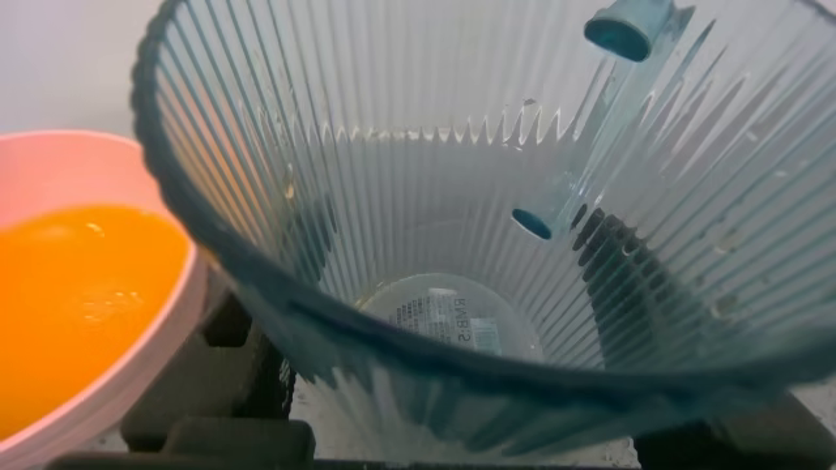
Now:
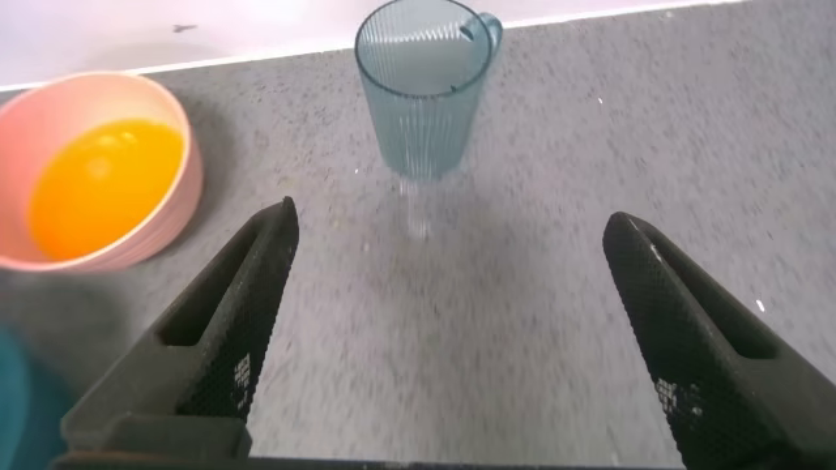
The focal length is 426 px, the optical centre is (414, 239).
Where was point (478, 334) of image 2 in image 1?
out of view
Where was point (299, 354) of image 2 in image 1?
out of view
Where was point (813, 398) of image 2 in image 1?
on the gripper
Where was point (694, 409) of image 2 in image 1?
on the gripper
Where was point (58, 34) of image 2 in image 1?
[36, 90]
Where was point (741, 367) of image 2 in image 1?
on the gripper
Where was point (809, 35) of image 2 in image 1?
out of view
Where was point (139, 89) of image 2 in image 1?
[134, 161]
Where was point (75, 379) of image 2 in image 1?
out of view
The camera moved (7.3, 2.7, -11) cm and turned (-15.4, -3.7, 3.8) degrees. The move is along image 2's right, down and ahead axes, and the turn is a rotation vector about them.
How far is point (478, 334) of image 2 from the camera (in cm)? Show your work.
Same point in image 1: out of view, so can't triangulate
Depth ≈ 30.0 cm
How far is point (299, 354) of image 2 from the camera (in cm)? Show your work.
Same point in image 1: out of view, so can't triangulate
Depth ≈ 29.6 cm
